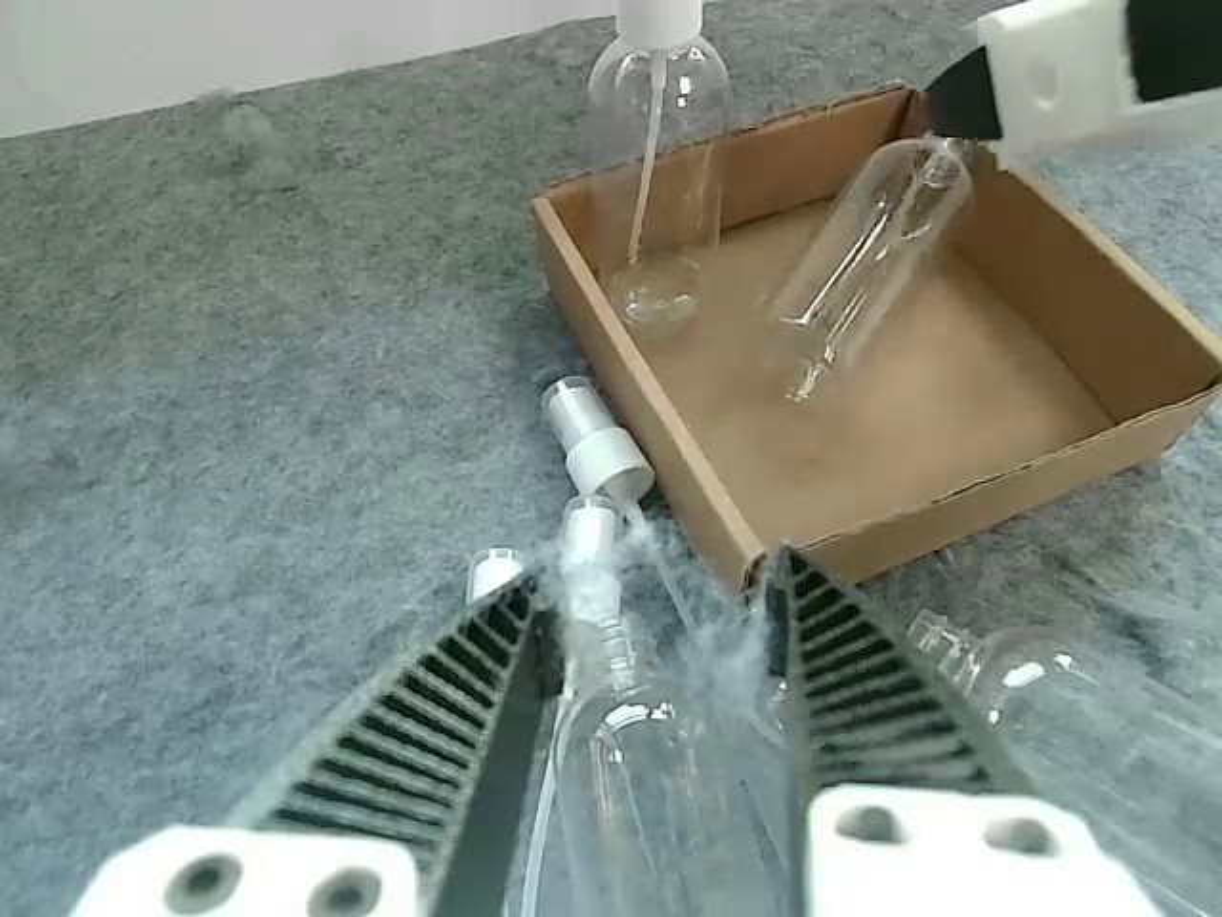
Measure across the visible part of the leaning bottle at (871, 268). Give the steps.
Actual size ≈ 3.8 cm
Opposite edges: (820, 233), (905, 291)
Size in the image = √((905 − 820)² + (291 − 233)²) = 103 px
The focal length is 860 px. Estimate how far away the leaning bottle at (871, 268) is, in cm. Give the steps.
Depth = focal length × actual size ÷ size in the image = 860 × 3.8 ÷ 103 = 31.7 cm
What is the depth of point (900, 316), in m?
0.302
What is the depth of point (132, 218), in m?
0.344
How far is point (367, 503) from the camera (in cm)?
26.6
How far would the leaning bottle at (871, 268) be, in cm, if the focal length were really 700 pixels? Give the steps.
Depth = focal length × actual size ÷ size in the image = 700 × 3.8 ÷ 103 = 25.8 cm
